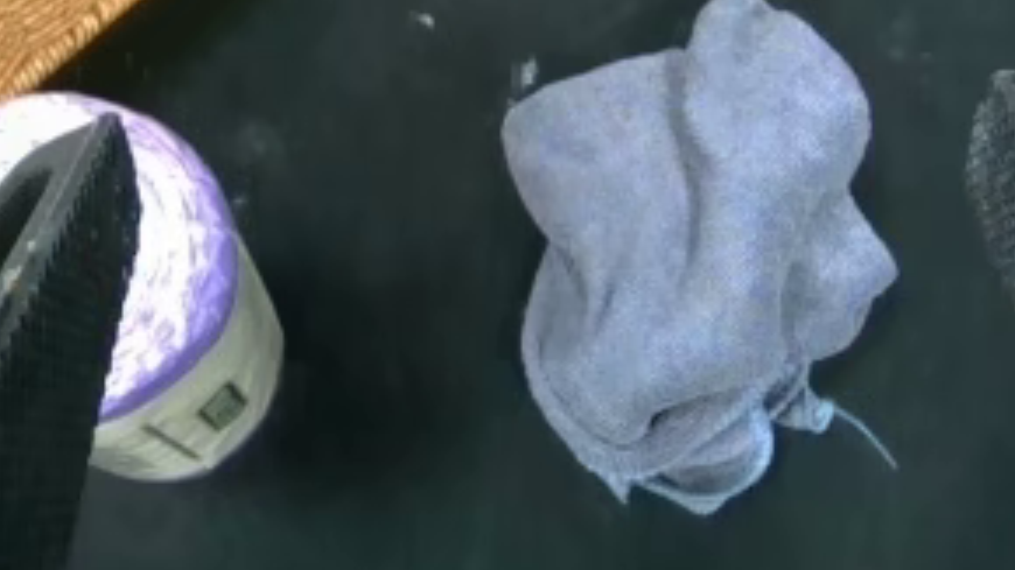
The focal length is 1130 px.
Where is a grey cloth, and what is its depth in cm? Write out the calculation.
Position in the image: (680, 155)
Edge pixels: (601, 72), (803, 428)
Size in the image = sqrt((803 - 601)^2 + (428 - 72)^2) = 409 px
Physical size ≈ 11.3 cm
Depth = focal length * physical size / size in the image = 1130 * 11.3 / 409 = 31.2 cm
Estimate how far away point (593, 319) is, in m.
0.269
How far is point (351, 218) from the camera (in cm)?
32.1
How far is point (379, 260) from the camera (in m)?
0.318
